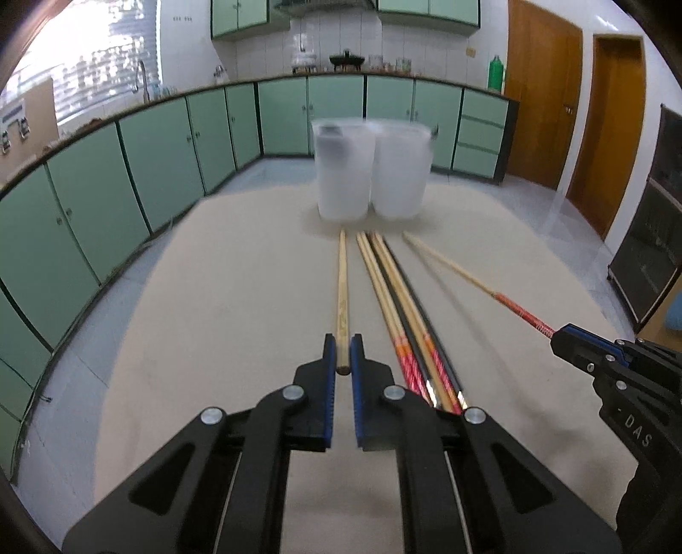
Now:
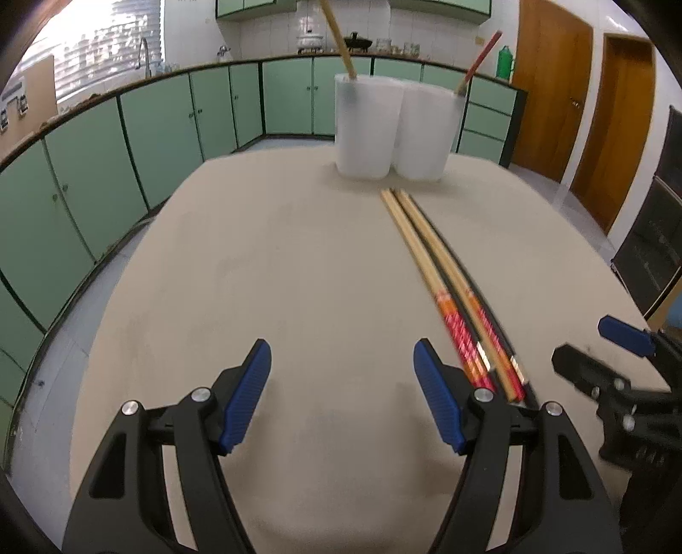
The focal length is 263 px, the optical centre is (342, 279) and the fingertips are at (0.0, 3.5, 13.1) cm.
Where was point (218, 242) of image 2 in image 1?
[213, 290]
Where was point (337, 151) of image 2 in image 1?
[319, 194]
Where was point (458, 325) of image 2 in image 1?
[411, 366]
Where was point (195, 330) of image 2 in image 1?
[197, 367]
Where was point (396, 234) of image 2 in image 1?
[366, 278]
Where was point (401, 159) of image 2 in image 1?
[379, 199]
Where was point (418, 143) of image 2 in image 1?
[394, 183]
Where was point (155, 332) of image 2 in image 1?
[165, 368]
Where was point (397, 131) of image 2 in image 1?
[373, 174]
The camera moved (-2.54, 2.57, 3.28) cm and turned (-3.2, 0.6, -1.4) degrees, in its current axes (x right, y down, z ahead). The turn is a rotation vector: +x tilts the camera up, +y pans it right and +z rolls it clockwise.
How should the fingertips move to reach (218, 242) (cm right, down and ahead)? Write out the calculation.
Same point in image 1: (213, 290)
Lens distortion: too large to triangulate
Depth ≈ 20.6 cm
Right of the camera ≈ -10.6 cm
Down from the camera ≈ -3.2 cm
Offset = (right, down, depth) - fingertips = (-10.6, -3.2, 20.6) - (0.0, 3.5, 13.1) = (-10.6, -6.7, 7.5) cm
Would closing now pinch that exact spot? no
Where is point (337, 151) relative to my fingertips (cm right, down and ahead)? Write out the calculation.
Same point in image 1: (319, 194)
Lens distortion: too large to triangulate
Depth ≈ 27.9 cm
Right of the camera ≈ -0.6 cm
Down from the camera ≈ -14.8 cm
Offset = (right, down, depth) - fingertips = (-0.6, -14.8, 27.9) - (0.0, 3.5, 13.1) = (-0.6, -18.3, 14.8) cm
Would closing now pinch that exact spot? no
